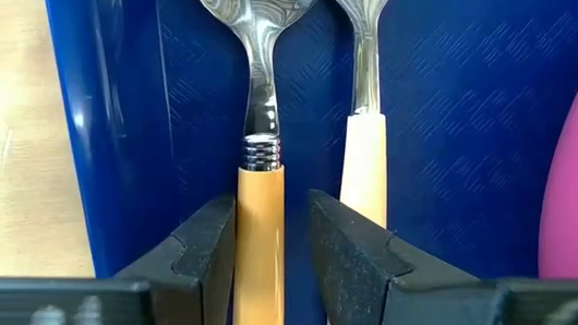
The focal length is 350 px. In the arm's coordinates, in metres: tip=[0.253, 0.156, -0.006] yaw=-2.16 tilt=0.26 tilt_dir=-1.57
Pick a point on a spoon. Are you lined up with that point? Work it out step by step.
Spoon: pixel (262, 133)
Spot straight below the gripper: (275, 207)
Gap right in the picture ≈ -0.007 m
Gap up in the picture ≈ 0.025 m
Picture right, in the arm's axes = (cos(yaw), sin(yaw)) = (cos(-2.16), sin(-2.16)) = (-0.556, -0.831)
Picture up, in the arm's axes = (-sin(yaw), cos(yaw)) = (0.831, -0.556)
Move = gap right × picture right + gap up × picture up = -0.007 × (-0.556, -0.831) + 0.025 × (0.831, -0.556) = (0.025, -0.008) m
New position = tip + move = (0.253, 0.156) + (0.025, -0.008) = (0.278, 0.148) m
Length of the move = √(0.025² + (-0.008)²) = 0.026 m
Lined up (within 0.02 m)? 0.026 ≥ 0.02, so no
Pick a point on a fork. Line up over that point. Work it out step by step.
Fork: pixel (361, 110)
Spot straight below the gripper: (275, 207)
Gap right in the picture ≈ 0.020 m
Gap up in the picture ≈ 0.031 m
Picture right, in the arm's axes = (cos(yaw), sin(yaw)) = (cos(-2.16), sin(-2.16)) = (-0.556, -0.831)
Picture up, in the arm's axes = (-sin(yaw), cos(yaw)) = (0.831, -0.556)
Move = gap right × picture right + gap up × picture up = 0.020 × (-0.556, -0.831) + 0.031 × (0.831, -0.556) = (0.015, -0.034) m
New position = tip + move = (0.253, 0.156) + (0.015, -0.034) = (0.268, 0.122) m
Length of the move = √(0.015² + (-0.034)²) = 0.037 m
Lined up to begin with (within 0.02 m)? 0.037 ≥ 0.02, so no
